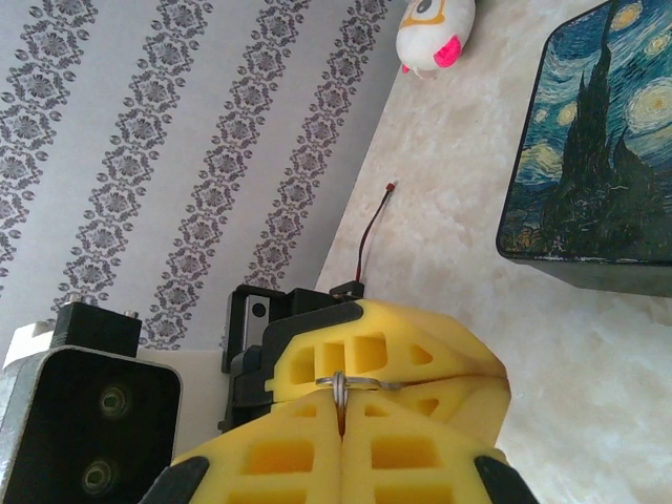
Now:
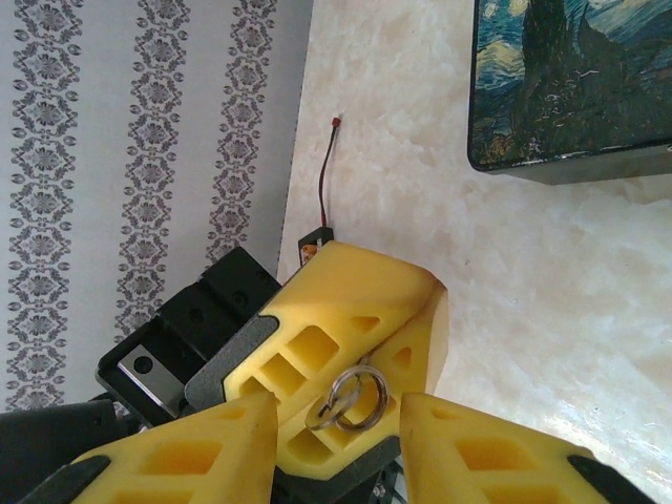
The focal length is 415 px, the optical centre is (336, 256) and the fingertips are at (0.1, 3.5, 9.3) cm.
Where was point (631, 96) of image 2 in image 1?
[653, 216]
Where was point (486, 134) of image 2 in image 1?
[516, 225]
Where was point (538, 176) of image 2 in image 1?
[565, 276]
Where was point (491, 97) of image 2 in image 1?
[528, 192]
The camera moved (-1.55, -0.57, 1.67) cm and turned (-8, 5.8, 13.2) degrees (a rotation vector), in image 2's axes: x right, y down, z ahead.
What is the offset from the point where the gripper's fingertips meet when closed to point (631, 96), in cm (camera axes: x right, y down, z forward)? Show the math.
Match in image 1: (653, 216)
Lens distortion: small
With the camera's turn undone = (653, 216) rotated by (8, -5.8, -13.2) degrees = (578, 96)
Shift in x = 578 - 631 = -53 px
Pixels from centre = 578 - 336 = 242 px
Depth = (focal length * move right - pixels from centre * move ahead) / shift = (415 * (-1.55) - 242 * 1.67) / (-53) = (-643.25 - 404.14) / (-53) = -1047.39 / (-53) = 19.8 cm
Right of the camera ≈ 14.3 cm
Down from the camera ≈ -7.8 cm
Offset = (right, down, depth) - fingertips = (14.3, -7.8, 19.8) - (0.1, 3.5, 9.3) = (14.2, -11.3, 10.5) cm
Is that point where the fingertips would close? no
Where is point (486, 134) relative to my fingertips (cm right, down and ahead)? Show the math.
Match in image 1: (516, 225)
Lens distortion: small
With the camera's turn undone = (516, 225) rotated by (8, -5.8, -13.2) degrees = (454, 133)
Shift in x = 454 - 486 = -32 px
Pixels from centre = 454 - 336 = 118 px
Depth = (focal length * move right - pixels from centre * move ahead) / shift = (415 * (-1.55) - 118 * 1.67) / (-32) = (-643.25 - 197.06) / (-32) = -840.31 / (-32) = 26.3 cm
Right of the camera = (x - centre x) * depth / focal length = (486 - 336) * 26.3 / 415 = 9.5 cm
Down from the camera = (y - centre y) * depth / focal length = (134 - 256) * 26.3 / 415 = -7.7 cm
Offset = (right, down, depth) - fingertips = (9.5, -7.7, 26.3) - (0.1, 3.5, 9.3) = (9.4, -11.2, 17.0) cm
Is that point where the fingertips would close? no
